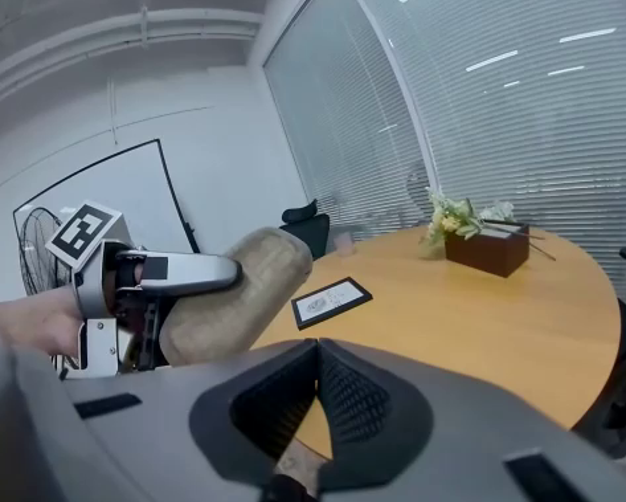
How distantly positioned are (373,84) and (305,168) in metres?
0.846

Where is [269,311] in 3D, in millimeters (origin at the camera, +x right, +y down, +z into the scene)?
(-37, 52, 166)

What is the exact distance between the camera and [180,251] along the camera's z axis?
3.558 feet

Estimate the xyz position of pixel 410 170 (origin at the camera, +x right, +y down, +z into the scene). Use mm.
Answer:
(505, -413, 922)

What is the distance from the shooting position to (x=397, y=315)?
15.70 inches

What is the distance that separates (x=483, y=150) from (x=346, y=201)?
2.961 feet

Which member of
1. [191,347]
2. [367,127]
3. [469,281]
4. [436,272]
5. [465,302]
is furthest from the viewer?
[367,127]

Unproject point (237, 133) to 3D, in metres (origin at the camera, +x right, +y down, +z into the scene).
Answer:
(-0.657, -1.013, 1.513)

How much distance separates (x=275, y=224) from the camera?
1.702 meters

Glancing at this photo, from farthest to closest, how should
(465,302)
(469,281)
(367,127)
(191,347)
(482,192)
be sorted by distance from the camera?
(367,127) > (482,192) > (469,281) > (465,302) > (191,347)

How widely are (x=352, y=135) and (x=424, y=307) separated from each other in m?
1.083

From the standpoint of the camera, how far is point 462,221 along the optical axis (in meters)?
0.436

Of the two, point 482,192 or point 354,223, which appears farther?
point 354,223

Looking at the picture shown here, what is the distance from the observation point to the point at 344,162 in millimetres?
1235

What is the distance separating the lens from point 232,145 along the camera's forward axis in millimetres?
1501

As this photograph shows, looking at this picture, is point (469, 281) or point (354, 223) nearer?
point (469, 281)

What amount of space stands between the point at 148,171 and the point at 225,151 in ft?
2.271

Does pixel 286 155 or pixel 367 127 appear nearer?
pixel 367 127

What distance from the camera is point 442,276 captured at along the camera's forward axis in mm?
463

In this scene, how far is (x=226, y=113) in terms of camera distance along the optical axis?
4.794 ft

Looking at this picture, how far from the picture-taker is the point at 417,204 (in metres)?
0.980

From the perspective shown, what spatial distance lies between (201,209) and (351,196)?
3.731ft

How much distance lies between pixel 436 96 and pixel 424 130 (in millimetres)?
164
